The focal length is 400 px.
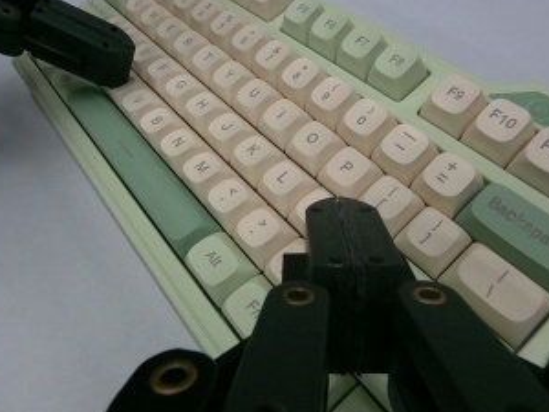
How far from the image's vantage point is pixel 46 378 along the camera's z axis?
159 mm

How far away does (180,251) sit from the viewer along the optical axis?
145mm

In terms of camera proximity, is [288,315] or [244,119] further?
[244,119]

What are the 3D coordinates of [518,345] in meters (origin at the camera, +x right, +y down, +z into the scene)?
(0.067, 0.038, 0.104)

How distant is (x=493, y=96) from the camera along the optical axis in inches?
5.63

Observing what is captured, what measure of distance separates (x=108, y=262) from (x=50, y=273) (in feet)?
0.093

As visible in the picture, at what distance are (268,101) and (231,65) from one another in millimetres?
31

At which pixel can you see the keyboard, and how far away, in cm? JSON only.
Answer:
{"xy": [282, 123], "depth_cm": 15.9}

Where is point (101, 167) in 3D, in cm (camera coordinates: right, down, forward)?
(-7.5, -1.7, 18.0)

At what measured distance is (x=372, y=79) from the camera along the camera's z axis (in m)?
0.159

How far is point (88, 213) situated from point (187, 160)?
6.8 centimetres

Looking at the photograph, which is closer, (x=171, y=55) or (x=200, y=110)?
(x=200, y=110)

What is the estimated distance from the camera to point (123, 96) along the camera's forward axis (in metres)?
0.193

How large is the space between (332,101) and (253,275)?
7.4 centimetres

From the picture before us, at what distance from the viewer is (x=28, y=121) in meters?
0.248

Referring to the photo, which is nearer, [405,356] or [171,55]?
[405,356]

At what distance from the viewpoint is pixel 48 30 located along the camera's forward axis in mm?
171

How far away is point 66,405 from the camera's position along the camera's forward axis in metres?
0.152
